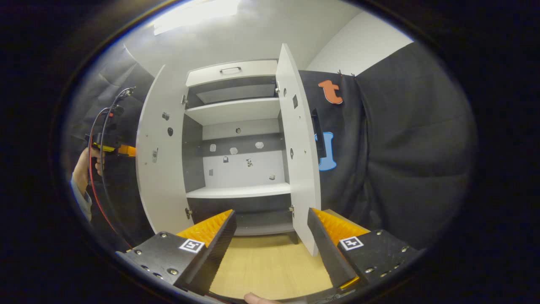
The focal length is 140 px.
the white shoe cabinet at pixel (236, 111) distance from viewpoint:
64 cm
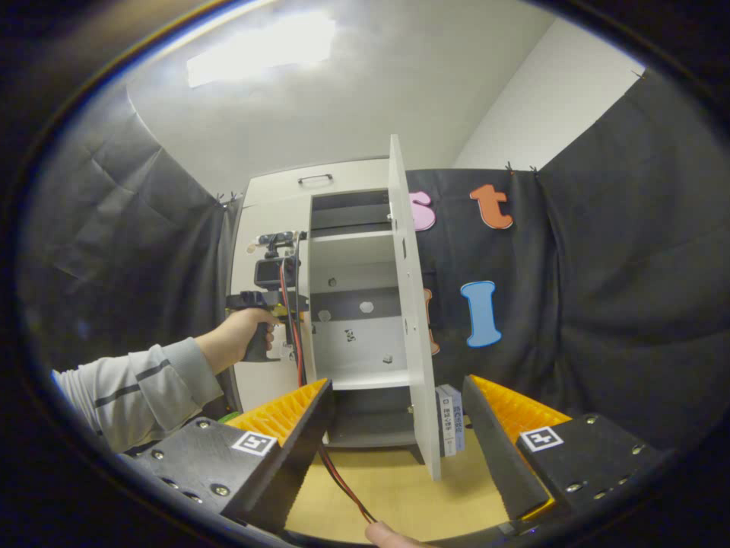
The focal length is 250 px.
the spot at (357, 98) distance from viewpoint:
164 cm
